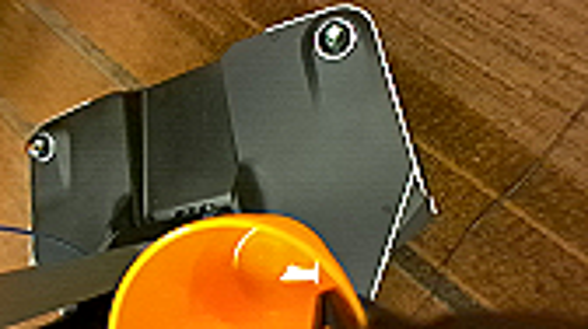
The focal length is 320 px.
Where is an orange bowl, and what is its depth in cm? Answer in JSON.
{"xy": [232, 274], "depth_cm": 16.0}
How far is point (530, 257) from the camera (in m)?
0.577
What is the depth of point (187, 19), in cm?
81.0
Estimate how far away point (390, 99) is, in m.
0.398
